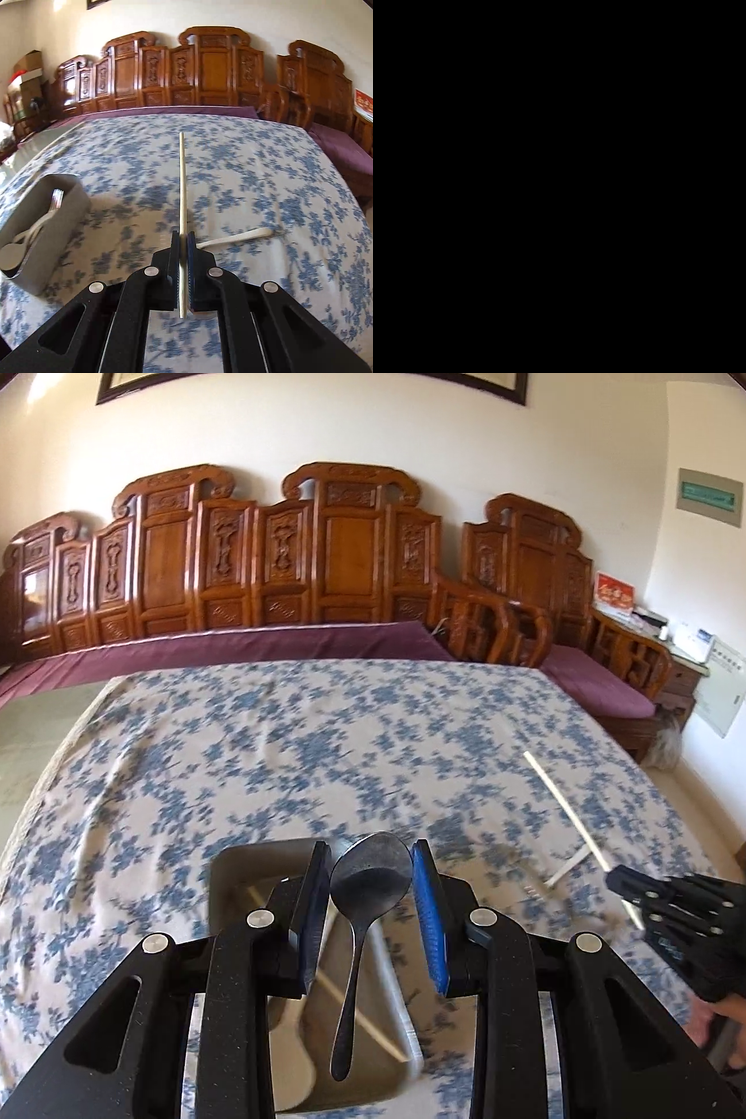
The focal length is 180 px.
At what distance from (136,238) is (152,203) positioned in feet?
0.222

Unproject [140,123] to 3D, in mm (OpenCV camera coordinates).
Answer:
(-165, -230, 595)

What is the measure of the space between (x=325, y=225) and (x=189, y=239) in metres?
0.256

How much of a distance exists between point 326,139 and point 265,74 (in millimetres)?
671

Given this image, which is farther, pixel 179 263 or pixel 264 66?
pixel 264 66

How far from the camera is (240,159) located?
0.373m

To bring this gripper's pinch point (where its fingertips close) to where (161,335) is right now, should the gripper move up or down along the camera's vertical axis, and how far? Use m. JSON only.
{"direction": "down", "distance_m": 0.108}

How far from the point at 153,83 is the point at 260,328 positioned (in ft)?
4.731

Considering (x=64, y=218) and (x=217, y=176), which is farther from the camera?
(x=217, y=176)

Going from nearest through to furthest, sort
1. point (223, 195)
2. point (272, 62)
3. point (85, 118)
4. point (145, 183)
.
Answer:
point (223, 195) → point (145, 183) → point (272, 62) → point (85, 118)

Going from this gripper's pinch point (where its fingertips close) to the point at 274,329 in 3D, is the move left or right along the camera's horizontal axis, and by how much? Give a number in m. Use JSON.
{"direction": "right", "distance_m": 0.034}

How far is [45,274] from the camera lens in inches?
6.31

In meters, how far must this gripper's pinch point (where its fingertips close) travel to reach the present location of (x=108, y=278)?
0.129

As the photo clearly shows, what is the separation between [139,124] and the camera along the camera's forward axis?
58.5cm

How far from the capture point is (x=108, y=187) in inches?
12.48

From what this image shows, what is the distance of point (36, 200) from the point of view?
25.2cm

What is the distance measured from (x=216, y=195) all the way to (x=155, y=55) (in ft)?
4.333

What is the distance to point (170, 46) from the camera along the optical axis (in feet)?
3.431

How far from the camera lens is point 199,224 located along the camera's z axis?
24.4 centimetres

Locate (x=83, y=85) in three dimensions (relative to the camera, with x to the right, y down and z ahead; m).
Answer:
(-0.970, -0.985, 1.276)

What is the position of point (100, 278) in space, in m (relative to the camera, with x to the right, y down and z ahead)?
(-0.107, 0.113, 0.179)

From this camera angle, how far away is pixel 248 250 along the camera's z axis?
0.205 meters

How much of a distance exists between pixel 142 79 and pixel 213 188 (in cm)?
128.3

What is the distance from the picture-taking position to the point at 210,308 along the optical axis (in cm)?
6.3

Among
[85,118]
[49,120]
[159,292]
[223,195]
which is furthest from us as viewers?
[49,120]

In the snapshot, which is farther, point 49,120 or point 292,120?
point 49,120

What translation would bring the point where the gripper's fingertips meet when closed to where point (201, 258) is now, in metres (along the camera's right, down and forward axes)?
(0.010, -0.003, -0.037)
